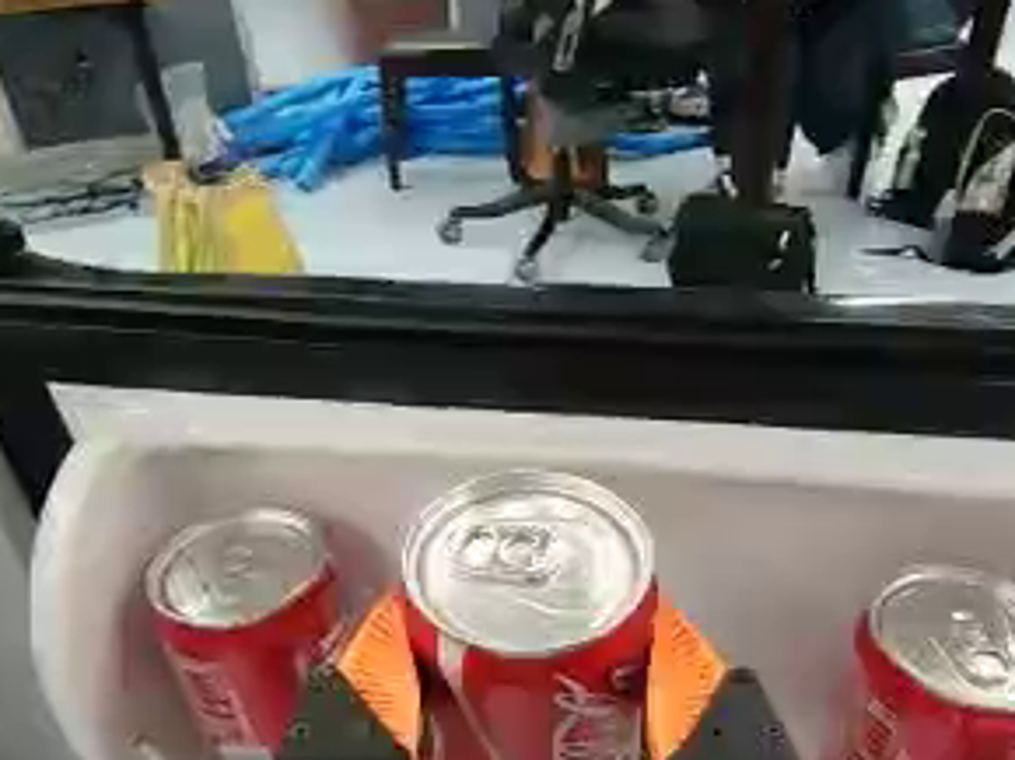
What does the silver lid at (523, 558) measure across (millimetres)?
52 millimetres.
